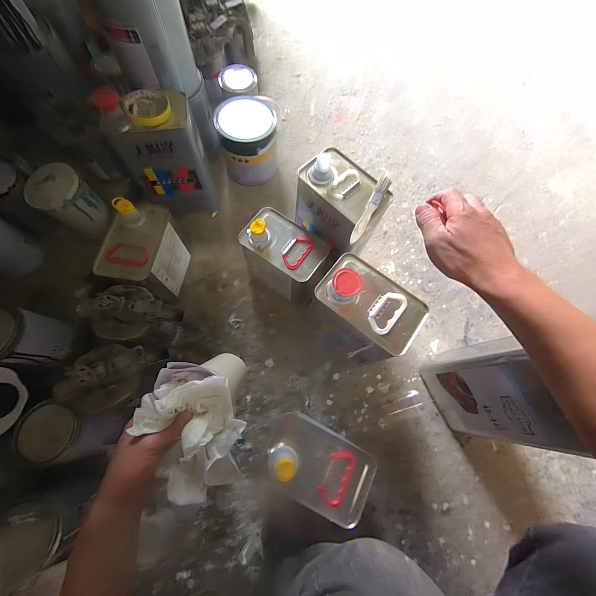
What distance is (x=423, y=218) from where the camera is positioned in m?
0.31

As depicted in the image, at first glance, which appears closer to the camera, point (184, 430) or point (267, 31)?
point (184, 430)

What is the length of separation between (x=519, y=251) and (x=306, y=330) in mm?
680

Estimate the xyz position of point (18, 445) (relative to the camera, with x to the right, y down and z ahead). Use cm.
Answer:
(-46.4, 24.4, 44.6)

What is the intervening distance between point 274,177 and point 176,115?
0.32 meters

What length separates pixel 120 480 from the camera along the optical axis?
0.29 meters

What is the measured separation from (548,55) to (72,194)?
1.66m

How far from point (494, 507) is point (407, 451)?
0.21 meters

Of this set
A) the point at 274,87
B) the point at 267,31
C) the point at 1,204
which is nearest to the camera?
the point at 1,204

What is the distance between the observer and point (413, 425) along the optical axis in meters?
0.61

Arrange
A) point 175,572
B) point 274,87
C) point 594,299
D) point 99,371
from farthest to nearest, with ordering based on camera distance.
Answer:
point 274,87
point 594,299
point 175,572
point 99,371

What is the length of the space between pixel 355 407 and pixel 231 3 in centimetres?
123.4

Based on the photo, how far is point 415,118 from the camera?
0.93 m

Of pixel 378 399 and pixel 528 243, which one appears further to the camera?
pixel 528 243

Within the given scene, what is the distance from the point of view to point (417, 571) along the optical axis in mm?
240

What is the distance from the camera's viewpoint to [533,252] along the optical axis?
2.570 ft

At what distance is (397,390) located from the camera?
25.04 inches

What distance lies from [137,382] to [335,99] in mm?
1052

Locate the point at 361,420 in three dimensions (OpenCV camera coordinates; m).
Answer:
(0.143, 0.276, 0.606)

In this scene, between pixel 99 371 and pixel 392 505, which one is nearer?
pixel 99 371

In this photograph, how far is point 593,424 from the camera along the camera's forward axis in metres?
0.22

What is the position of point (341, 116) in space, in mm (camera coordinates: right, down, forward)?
(149, -622, 920)

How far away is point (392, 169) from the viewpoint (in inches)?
33.59
